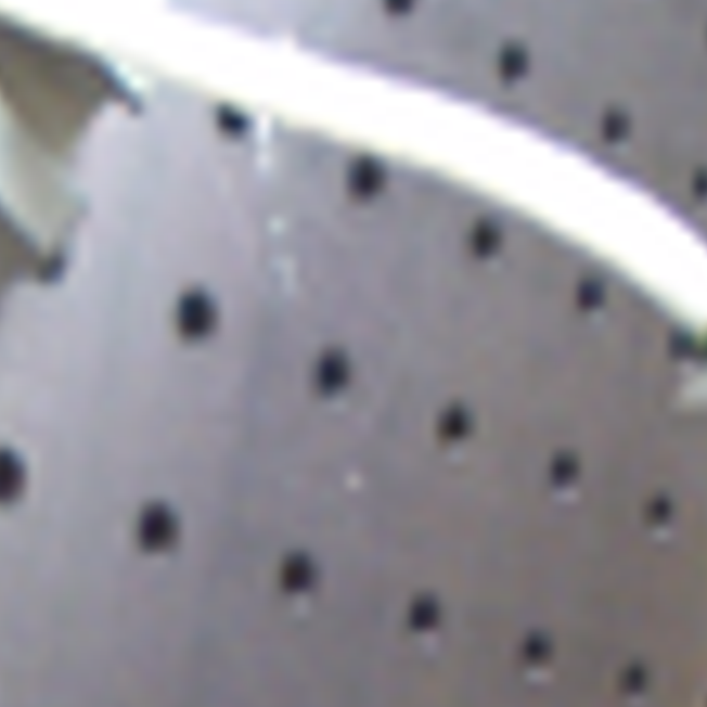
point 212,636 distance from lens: 20 centimetres
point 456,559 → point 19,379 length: 8 centimetres
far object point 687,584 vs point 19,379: point 687,584
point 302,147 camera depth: 21 centimetres
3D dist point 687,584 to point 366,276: 9 centimetres
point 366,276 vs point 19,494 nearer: point 19,494
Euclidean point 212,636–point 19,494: 3 centimetres
